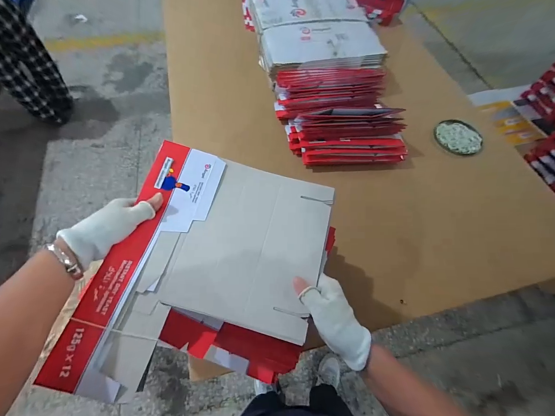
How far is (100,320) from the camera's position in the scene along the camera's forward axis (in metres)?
0.307

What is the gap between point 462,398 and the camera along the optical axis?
1150mm

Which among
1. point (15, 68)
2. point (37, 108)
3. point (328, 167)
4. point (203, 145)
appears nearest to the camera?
point (328, 167)

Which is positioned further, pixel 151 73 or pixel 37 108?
pixel 151 73

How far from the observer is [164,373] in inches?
46.86

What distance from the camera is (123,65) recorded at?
217.0cm

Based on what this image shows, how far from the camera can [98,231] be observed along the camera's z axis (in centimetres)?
31.6

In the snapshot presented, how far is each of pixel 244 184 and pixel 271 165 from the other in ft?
2.477

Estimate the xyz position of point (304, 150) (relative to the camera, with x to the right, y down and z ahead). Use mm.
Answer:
(94, -196, 852)

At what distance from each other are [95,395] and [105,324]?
72 mm

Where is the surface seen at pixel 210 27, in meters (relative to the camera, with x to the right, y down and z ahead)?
(-0.354, -0.952, 1.310)

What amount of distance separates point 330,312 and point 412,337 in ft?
4.110

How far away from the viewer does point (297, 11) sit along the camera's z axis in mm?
1031

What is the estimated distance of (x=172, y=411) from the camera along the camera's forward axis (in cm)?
112.8

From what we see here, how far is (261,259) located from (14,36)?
2176 millimetres

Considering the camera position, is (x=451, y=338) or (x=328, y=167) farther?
(x=451, y=338)

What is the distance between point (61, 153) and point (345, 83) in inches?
81.96

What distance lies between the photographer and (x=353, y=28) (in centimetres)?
101.0

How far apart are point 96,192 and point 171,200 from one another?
68.26 inches

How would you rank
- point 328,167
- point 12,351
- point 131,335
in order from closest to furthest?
point 12,351 → point 131,335 → point 328,167

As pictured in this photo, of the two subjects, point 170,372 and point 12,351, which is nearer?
point 12,351

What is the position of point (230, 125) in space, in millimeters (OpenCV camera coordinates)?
(-222, -389, 1173)

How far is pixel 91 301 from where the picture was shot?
1.027 ft
